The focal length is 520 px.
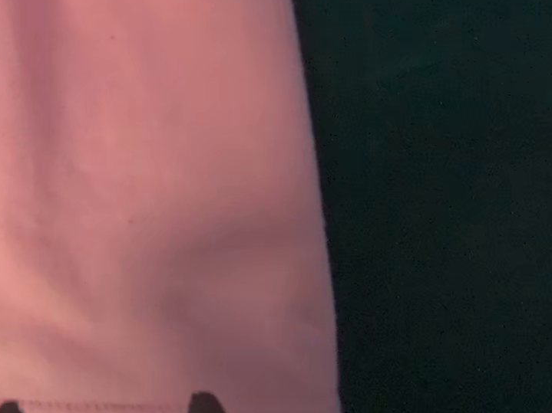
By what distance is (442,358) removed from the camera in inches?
5.57

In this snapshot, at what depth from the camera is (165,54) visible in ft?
0.380

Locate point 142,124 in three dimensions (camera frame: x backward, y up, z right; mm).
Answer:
(-117, 18, -30)

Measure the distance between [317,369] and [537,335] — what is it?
0.155 ft

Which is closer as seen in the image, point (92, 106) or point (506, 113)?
point (92, 106)

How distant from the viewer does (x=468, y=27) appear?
0.429ft

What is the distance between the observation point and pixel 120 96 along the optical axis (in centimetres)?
11.5

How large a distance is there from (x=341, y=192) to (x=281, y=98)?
0.026 m

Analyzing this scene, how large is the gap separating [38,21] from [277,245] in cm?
7.3

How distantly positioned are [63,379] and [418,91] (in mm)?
104

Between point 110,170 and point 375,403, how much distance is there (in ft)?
0.265

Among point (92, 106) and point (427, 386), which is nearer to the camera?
point (92, 106)

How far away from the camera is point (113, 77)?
4.50 inches

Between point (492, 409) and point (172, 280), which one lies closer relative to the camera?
point (172, 280)

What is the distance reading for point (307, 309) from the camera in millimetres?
129

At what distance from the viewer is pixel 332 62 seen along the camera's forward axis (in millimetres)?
129

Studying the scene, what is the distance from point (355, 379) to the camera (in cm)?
14.1

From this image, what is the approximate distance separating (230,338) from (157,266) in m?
0.023

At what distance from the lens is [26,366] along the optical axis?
0.120m

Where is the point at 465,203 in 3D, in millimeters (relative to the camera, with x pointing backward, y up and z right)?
(-136, 2, 39)

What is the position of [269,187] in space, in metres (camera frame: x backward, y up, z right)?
(-0.123, 0.004, -0.002)
